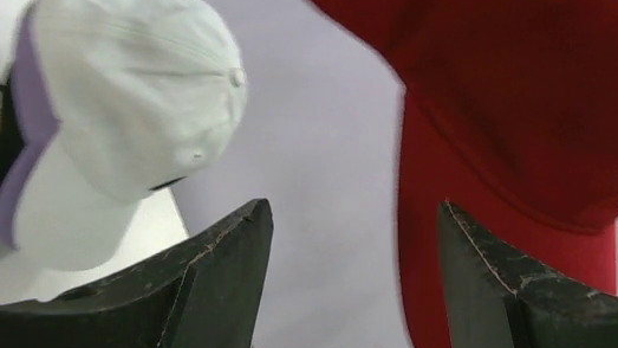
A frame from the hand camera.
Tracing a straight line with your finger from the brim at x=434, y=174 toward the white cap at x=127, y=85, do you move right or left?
left
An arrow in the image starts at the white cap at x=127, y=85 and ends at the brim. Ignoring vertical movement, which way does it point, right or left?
right
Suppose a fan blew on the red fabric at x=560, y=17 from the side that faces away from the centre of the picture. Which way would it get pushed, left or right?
left
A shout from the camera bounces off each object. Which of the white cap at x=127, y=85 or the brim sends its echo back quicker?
the brim
